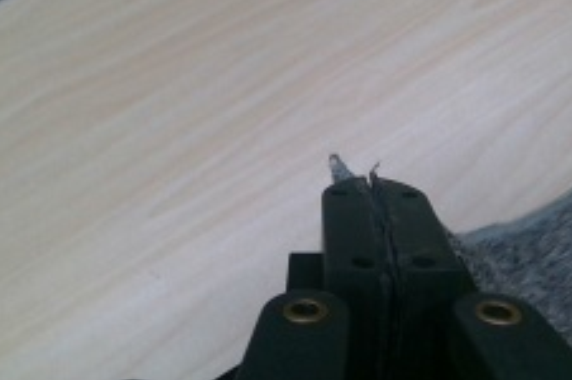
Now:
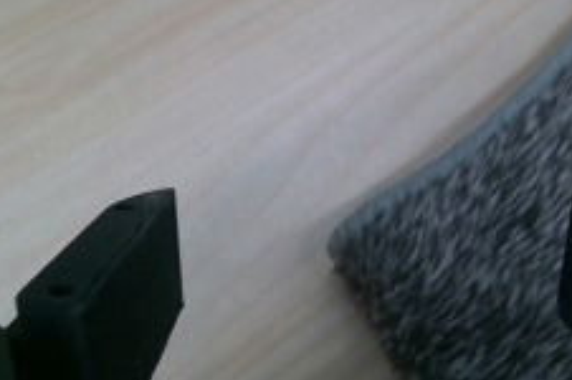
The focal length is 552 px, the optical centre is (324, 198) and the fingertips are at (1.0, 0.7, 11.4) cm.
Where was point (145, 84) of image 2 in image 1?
[421, 96]
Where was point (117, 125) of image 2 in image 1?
[407, 122]
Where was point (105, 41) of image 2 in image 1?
[390, 70]
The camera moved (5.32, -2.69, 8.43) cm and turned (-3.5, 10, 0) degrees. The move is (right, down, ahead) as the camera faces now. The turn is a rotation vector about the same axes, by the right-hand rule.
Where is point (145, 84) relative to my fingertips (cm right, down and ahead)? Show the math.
In image 1: (421, 96)
Lens distortion: small
Without the rotation = (421, 96) rotated by (3.5, -10, 0) degrees = (324, 62)
Shift in x = 324 - 145 = 179 px
Pixels from centre = 324 - 324 = 0 px
Depth = (focal length * move right - pixels from centre * move ahead) / shift = (552 * 5.32 - 0 * 8.43) / 179 = (2936.64 - 0) / 179 = 2936.64 / 179 = 16.4 cm
Right of the camera = (x - centre x) * depth / focal length = (145 - 324) * 16.4 / 552 = -5.3 cm
Down from the camera = (y - centre y) * depth / focal length = (84 - 198) * 16.4 / 552 = -3.4 cm
From the fingertips = (right, down, depth) - fingertips = (-5.3, -3.4, 16.4) - (1.0, 0.7, 11.4) = (-6.3, -4.1, 5.0) cm
Between the fingers? no
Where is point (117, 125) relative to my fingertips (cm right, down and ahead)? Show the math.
In image 1: (407, 122)
Lens distortion: small
Without the rotation = (407, 122) rotated by (3.5, -10, 0) degrees = (310, 88)
Shift in x = 310 - 117 = 193 px
Pixels from centre = 310 - 324 = -14 px
Depth = (focal length * move right - pixels from centre * move ahead) / shift = (552 * 5.32 - (-14) * 8.43) / 193 = (2936.64 - (-118.02)) / 193 = 3054.66 / 193 = 15.8 cm
Right of the camera = (x - centre x) * depth / focal length = (117 - 324) * 15.8 / 552 = -5.9 cm
Down from the camera = (y - centre y) * depth / focal length = (125 - 198) * 15.8 / 552 = -2.1 cm
From the fingertips = (right, down, depth) - fingertips = (-5.9, -2.1, 15.8) - (1.0, 0.7, 11.4) = (-6.9, -2.8, 4.4) cm
Between the fingers? no
